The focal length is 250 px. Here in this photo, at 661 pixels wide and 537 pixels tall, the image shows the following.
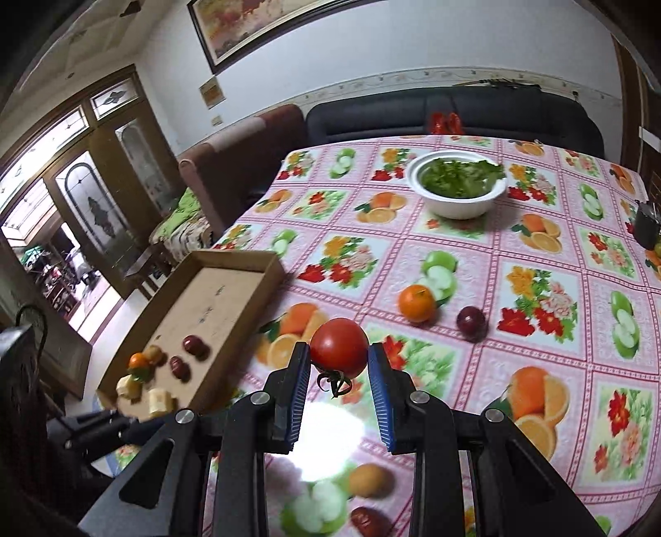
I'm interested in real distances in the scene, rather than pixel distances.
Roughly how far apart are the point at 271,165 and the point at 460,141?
1.387m

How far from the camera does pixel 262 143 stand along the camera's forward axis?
1.385 m

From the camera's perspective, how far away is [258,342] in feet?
0.893

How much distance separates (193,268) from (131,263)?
9.621 ft

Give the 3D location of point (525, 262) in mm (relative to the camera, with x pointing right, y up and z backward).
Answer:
(218, 26, -235)

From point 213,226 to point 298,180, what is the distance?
3.690 ft

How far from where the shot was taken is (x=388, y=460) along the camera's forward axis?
0.156m

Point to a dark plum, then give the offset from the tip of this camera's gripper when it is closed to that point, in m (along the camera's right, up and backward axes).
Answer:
(471, 320), offset (0.115, 0.005, -0.067)

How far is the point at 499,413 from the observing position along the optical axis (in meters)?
0.062

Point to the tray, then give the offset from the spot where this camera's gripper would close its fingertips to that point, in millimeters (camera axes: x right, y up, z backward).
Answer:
(231, 298), offset (-147, 18, -202)

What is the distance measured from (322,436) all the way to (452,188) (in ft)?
1.059

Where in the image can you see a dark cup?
(647,226)

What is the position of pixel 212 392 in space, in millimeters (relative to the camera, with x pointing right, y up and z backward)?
(-129, -111, -224)

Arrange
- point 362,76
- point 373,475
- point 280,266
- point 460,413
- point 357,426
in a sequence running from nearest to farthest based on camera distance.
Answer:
1. point 460,413
2. point 373,475
3. point 357,426
4. point 280,266
5. point 362,76

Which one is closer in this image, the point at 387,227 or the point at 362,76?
the point at 387,227

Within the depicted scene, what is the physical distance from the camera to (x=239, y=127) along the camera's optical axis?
1.249 m

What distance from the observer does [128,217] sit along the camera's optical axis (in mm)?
2163

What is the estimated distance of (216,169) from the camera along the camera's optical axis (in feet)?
3.877

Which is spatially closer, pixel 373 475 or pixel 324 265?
pixel 373 475

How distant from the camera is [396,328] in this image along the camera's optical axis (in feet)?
0.783
